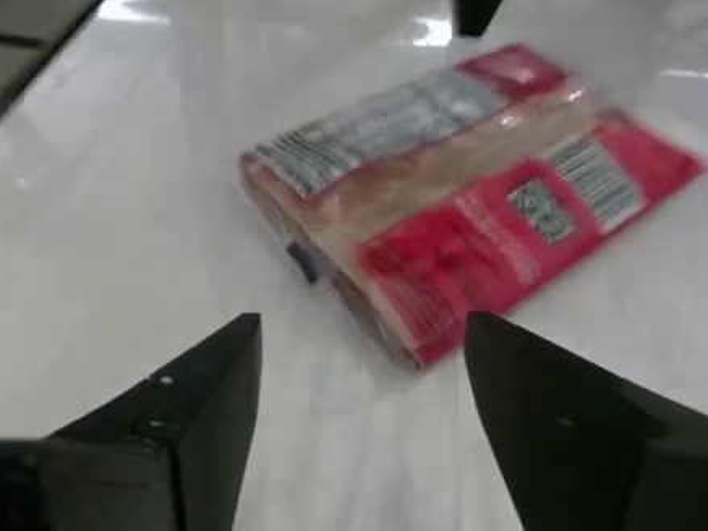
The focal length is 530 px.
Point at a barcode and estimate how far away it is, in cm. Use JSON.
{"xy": [585, 164], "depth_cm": 19.4}
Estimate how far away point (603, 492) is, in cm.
6.4
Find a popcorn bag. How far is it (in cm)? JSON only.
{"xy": [441, 193], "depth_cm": 17.8}
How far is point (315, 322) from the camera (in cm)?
16.5
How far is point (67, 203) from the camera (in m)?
0.19
